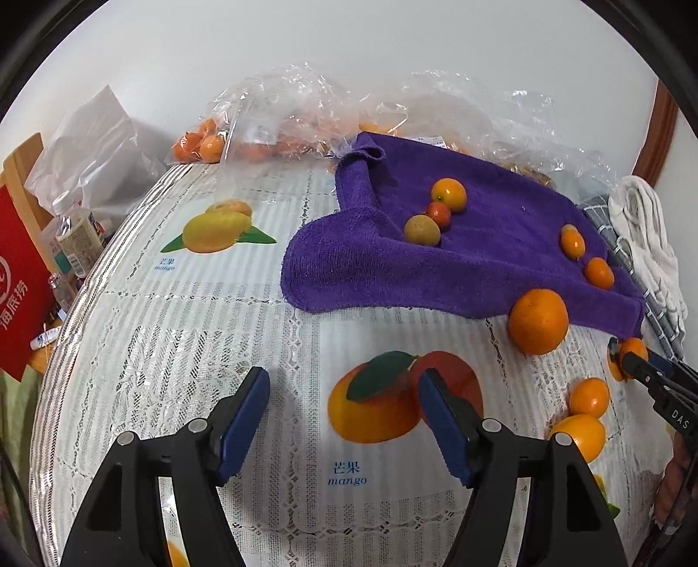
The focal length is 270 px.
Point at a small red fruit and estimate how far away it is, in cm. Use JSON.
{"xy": [437, 211], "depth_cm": 19.2}
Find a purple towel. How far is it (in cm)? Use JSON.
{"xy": [497, 251], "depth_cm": 20.1}
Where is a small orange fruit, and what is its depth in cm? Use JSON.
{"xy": [449, 192], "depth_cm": 20.7}
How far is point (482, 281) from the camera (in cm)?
14.1
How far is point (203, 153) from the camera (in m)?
0.24
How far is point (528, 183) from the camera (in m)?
0.27
